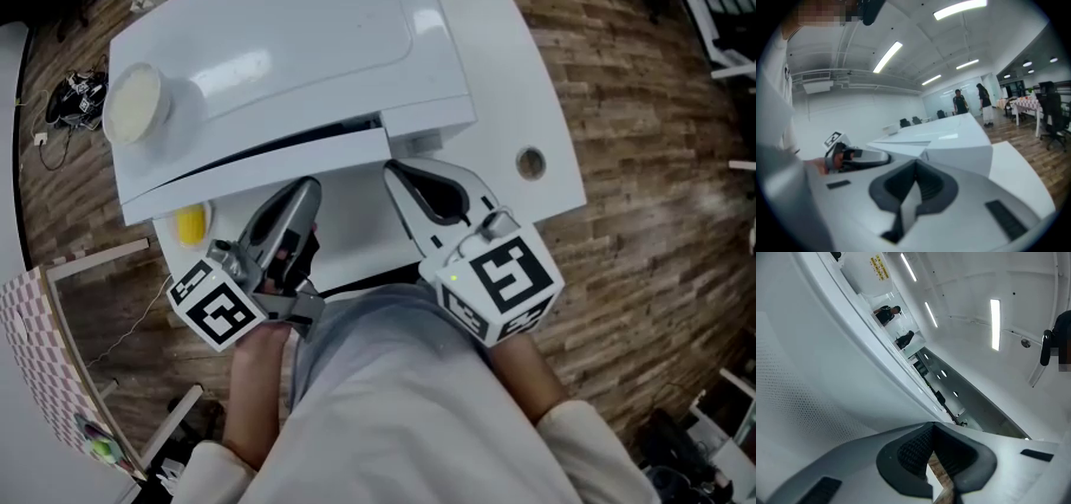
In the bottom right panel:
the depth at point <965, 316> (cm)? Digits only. 324.2
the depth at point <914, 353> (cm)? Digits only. 600.2
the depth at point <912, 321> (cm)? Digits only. 492.4
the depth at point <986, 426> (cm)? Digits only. 509.6
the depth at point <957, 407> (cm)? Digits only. 611.7
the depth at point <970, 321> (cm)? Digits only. 302.9
